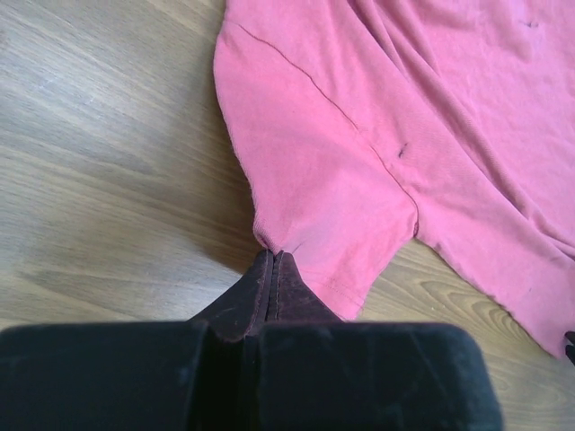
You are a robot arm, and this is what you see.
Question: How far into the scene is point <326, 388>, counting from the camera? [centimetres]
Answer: It's roughly 3.1 centimetres from the lens.

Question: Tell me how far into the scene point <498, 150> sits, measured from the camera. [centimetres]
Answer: Depth: 33.8 centimetres.

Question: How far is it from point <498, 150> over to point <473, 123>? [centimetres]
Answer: It's about 6.5 centimetres.

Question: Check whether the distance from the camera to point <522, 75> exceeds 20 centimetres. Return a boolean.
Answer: True

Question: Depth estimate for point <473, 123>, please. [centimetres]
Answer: 29.5 centimetres from the camera.

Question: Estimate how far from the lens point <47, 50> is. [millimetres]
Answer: Roughly 163 millimetres.

